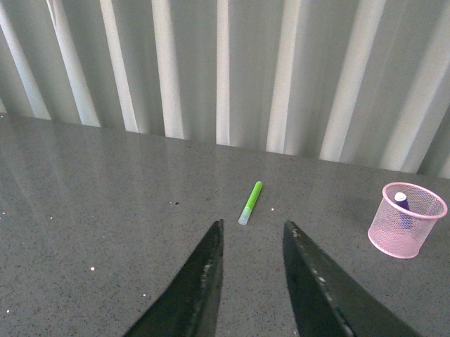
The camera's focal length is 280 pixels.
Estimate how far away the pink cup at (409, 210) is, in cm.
46.5
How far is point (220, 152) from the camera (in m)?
0.746
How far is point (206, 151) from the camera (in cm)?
75.2
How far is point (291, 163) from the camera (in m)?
0.706
